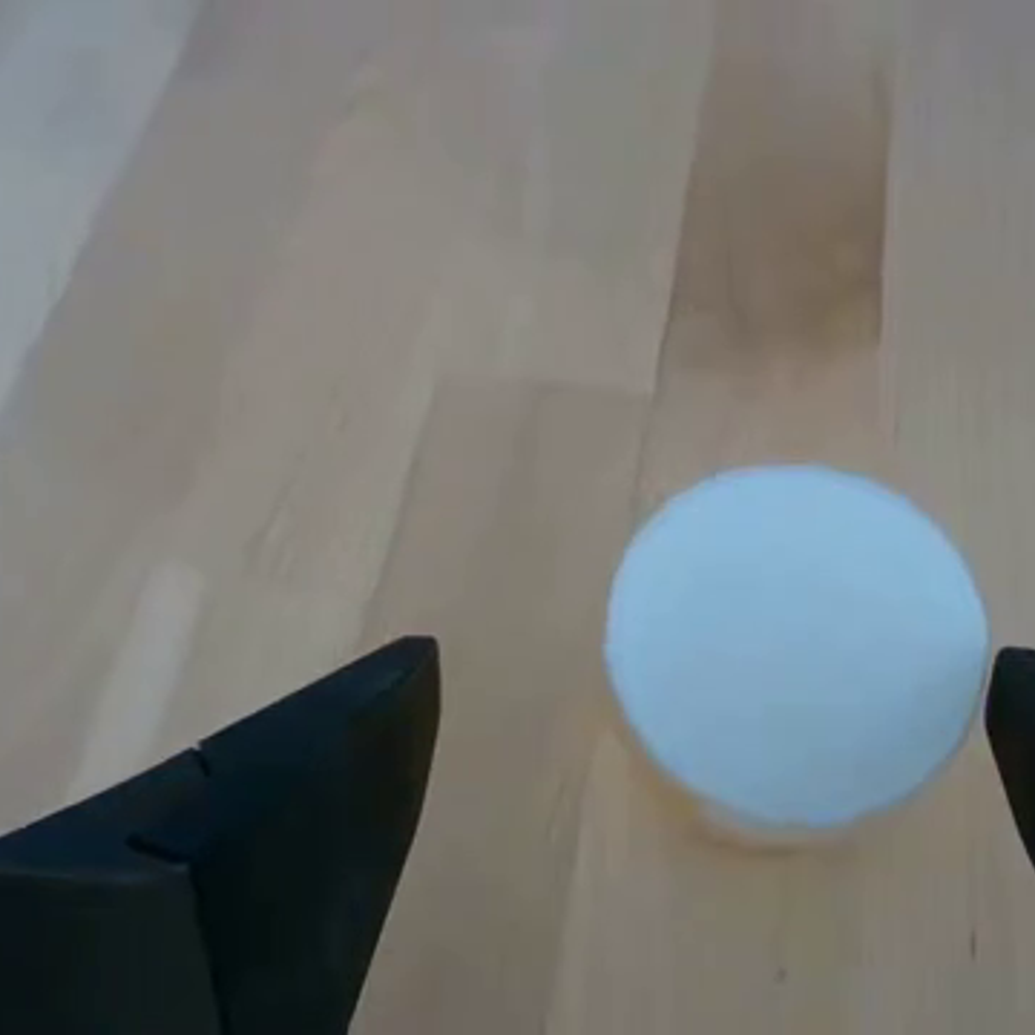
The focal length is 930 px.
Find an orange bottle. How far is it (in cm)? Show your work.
Position in the image: (797, 651)
Endpoints: (700, 483), (893, 806)
Size in pixels = sqrt((893 - 700)^2 + (806 - 483)^2) = 376 px
Actual size: about 4.5 cm
Distance from the camera = focal length * actual size / size in pixels = 930 * 4.5 / 376 = 11.1 cm
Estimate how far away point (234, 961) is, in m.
0.06
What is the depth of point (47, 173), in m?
0.23
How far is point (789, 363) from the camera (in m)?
0.20
